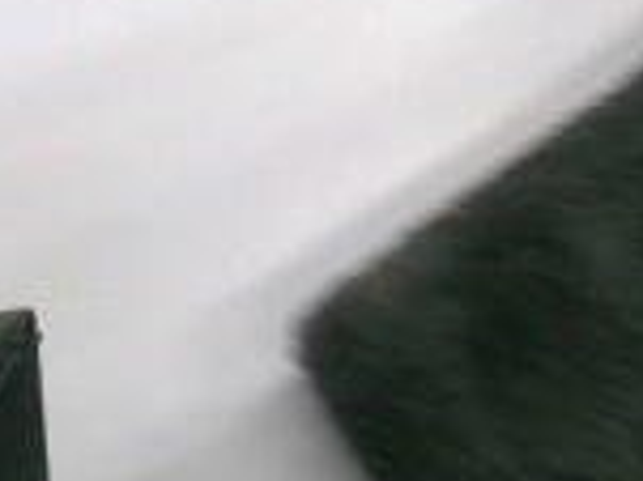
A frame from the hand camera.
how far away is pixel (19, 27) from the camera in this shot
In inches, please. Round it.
7in
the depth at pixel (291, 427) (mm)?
144mm
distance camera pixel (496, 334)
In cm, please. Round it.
14cm
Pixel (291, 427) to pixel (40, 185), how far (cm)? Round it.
6cm
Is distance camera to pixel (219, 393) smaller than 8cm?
no
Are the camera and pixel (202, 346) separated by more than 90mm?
yes
